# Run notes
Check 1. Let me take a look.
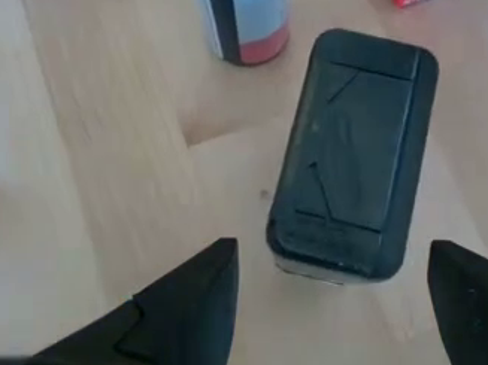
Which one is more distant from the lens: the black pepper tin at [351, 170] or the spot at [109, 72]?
the spot at [109, 72]
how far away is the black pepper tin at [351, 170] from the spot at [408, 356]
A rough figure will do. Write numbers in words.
one hundred two millimetres
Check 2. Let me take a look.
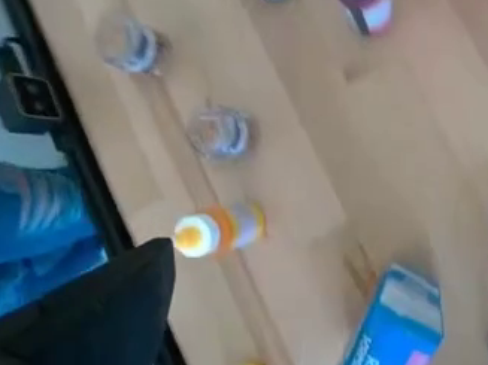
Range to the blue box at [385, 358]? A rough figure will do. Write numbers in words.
two hundred forty-four millimetres
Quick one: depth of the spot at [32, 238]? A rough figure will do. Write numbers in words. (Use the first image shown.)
one hundred ninety-seven millimetres
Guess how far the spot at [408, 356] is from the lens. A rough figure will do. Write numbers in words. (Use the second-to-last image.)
one hundred seventy-four millimetres
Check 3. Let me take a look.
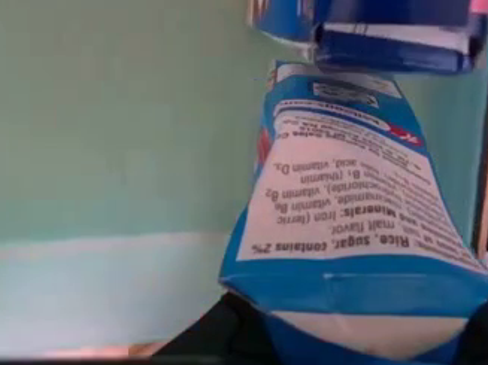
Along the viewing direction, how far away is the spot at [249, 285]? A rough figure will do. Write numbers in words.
sixty-nine millimetres
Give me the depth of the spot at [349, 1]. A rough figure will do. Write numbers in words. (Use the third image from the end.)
two hundred seven millimetres
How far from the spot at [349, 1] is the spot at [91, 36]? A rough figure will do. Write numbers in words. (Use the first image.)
one hundred twelve millimetres
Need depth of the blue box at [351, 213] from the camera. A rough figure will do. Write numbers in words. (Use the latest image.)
seventy-six millimetres
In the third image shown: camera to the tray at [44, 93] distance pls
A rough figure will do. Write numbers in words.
two hundred twelve millimetres
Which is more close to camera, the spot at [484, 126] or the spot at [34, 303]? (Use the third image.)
the spot at [484, 126]
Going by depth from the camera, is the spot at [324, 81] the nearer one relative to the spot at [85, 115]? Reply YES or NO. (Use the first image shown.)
YES
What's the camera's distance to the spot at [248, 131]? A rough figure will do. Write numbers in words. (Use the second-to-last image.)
four hundred six millimetres
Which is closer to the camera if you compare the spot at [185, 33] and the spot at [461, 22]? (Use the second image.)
the spot at [461, 22]
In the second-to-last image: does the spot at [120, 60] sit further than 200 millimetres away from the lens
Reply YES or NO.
YES
